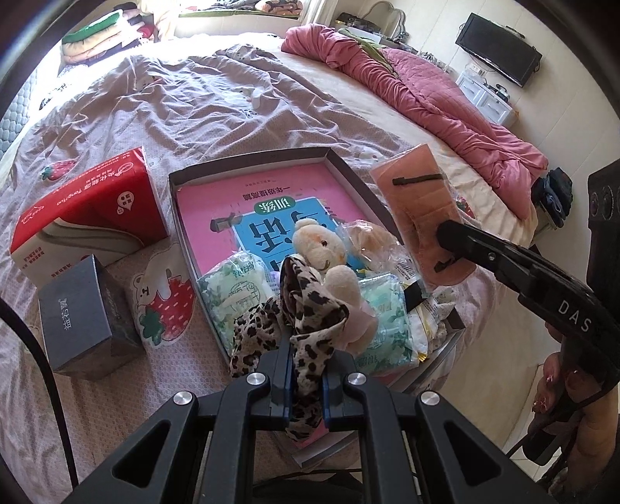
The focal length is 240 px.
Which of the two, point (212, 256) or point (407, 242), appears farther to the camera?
point (212, 256)

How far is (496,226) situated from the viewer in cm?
42.9

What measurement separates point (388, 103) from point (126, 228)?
0.84 metres

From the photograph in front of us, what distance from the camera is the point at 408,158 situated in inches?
5.01

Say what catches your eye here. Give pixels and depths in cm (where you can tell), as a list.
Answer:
- grey box [85,314]
- pink quilt [446,97]: 55.8 cm
- red tissue box [89,209]
- shallow box [271,157]: 27.8 cm
- mauve bedspread [213,101]: 36.3 cm
- leopard-print cloth [306,310]: 9.0 cm

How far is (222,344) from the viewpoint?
0.532 feet

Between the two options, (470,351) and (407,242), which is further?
(470,351)

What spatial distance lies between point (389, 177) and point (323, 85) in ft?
2.19

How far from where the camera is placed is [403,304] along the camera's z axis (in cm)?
18.4

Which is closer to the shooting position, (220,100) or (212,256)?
(212,256)

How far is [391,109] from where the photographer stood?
61.3cm

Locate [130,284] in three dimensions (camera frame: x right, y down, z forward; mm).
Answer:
(-177, 13, 189)

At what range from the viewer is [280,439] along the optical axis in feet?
0.48

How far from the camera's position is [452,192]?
39.0cm

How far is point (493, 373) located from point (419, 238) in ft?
3.99

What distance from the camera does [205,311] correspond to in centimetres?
16.3

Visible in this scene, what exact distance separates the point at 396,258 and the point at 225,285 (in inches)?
6.23

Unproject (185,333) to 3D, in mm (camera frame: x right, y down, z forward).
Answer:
(-108, 55, 187)
